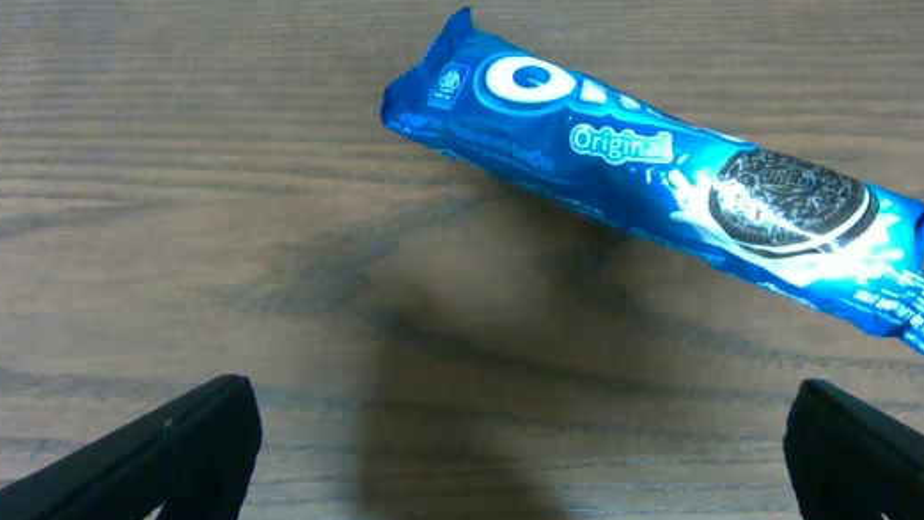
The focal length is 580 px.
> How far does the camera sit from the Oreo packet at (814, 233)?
6.5 inches
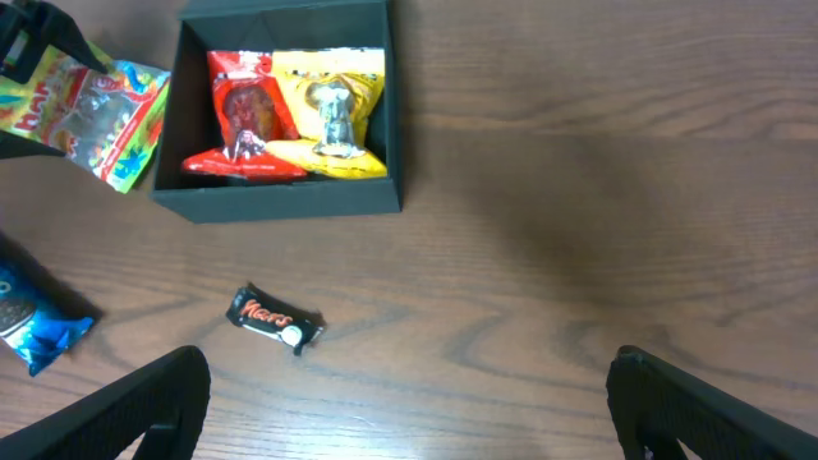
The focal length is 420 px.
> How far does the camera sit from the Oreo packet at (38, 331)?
13.6 inches
